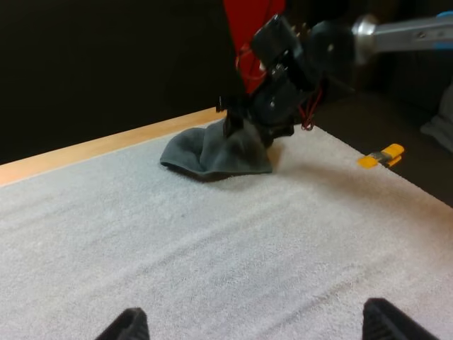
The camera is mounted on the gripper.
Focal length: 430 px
Q: How long is the cloth near [199, 152] at its longest point? A rough figure will do.
A: 0.17 m
Q: For this image, determine the depth of the cloth near [199, 152]. A rough figure will do.
A: 0.73 m
